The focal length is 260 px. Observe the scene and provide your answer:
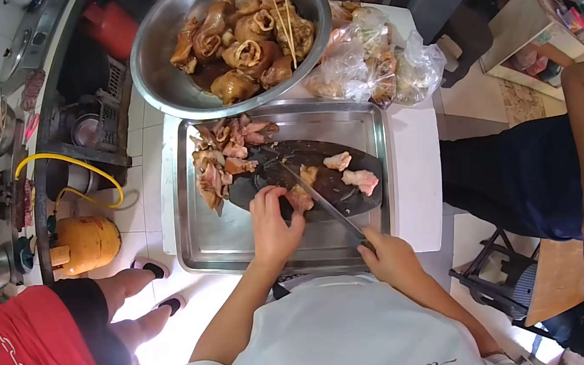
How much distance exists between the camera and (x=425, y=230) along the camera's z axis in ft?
1.595

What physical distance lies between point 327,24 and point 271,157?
27.7 cm

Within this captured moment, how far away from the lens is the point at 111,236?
1184mm

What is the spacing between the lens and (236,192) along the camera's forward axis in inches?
19.51

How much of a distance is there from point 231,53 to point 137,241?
1274mm

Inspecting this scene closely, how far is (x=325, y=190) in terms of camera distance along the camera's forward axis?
0.491 metres

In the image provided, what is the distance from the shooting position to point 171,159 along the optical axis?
0.518 meters

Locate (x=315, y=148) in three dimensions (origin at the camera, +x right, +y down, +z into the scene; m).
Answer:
(0.046, -0.065, 0.500)

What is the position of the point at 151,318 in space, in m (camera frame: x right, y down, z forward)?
(-0.640, 0.603, 0.943)

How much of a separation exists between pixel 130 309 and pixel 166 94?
106.1 cm

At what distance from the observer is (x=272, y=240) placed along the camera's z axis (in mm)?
407

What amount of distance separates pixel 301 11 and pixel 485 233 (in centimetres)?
154.1

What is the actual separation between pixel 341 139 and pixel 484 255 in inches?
47.67

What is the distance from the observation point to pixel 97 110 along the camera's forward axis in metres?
1.144

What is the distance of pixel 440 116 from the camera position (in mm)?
1324

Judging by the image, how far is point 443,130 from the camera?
126.4 centimetres

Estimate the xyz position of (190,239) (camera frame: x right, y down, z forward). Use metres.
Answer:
(-0.211, 0.115, 0.503)

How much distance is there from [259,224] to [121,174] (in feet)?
4.204
